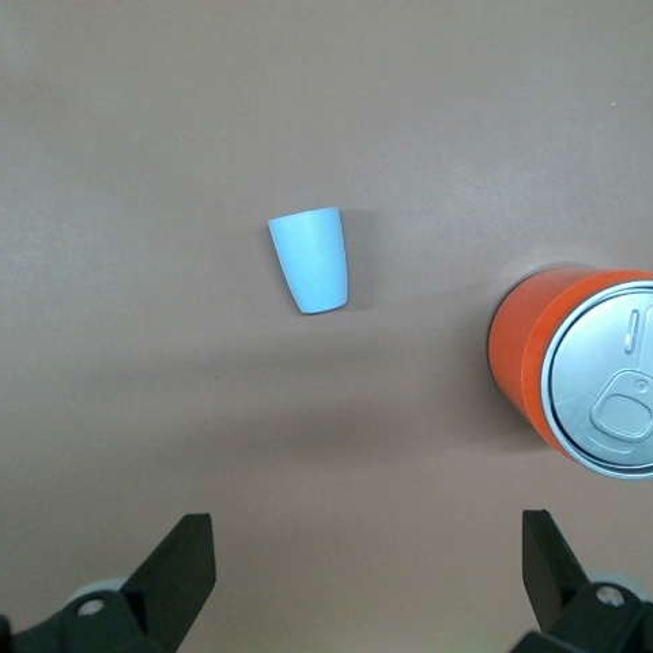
Input: Give your best guess for how wide the cup located at (308,238) is. Tell me briefly.
Output: 2.7 inches or so.
Input: What's the end-to-end length of the cup located at (308,238)? Tell me briefly.
Output: It measures roughly 4.2 inches.
Input: Can you see whether the cup located at (308,238) or the can is farther from the camera? Tell me briefly.
Output: Farther: the cup
